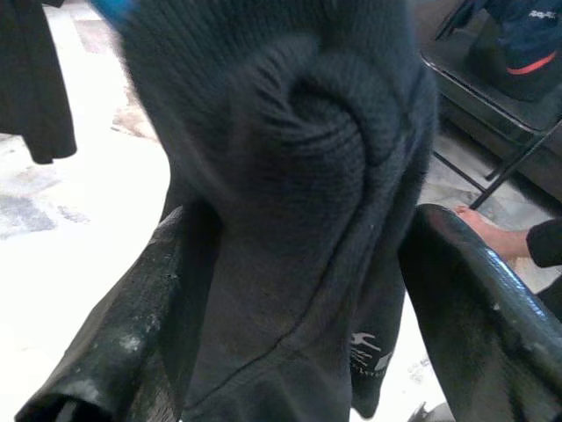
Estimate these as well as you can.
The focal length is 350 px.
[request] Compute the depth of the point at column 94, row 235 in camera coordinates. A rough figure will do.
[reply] 82 cm
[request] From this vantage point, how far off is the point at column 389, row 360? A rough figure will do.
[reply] 13 cm
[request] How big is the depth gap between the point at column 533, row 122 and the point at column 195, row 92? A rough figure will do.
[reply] 77 cm
